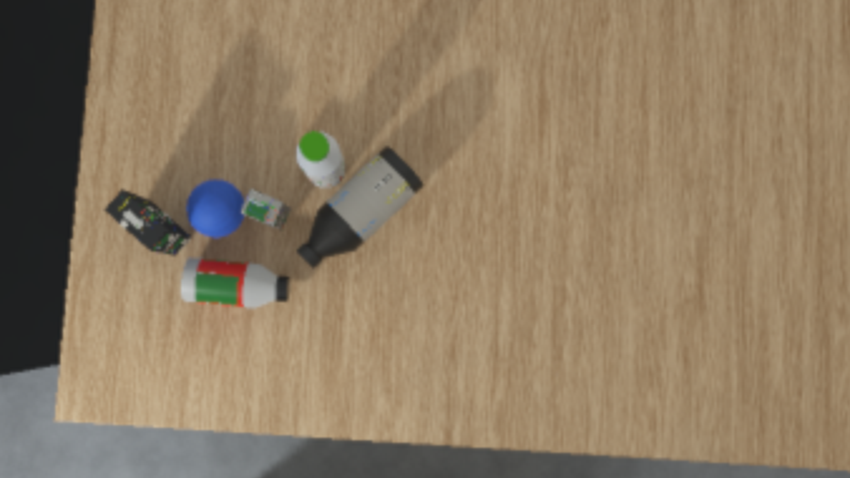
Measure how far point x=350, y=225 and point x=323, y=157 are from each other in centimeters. 10.5
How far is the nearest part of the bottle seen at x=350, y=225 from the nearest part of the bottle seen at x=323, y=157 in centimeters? 1.1
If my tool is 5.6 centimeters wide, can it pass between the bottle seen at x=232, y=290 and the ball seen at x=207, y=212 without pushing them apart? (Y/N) N.
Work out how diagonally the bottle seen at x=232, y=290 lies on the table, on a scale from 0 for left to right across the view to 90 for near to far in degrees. 6
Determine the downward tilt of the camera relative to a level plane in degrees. 85
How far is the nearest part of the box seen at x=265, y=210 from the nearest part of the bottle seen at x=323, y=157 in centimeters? 4.0
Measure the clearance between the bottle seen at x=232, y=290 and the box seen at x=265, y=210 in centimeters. 4.6
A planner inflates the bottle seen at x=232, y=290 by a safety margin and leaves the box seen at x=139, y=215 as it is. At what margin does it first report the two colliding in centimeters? 2.0
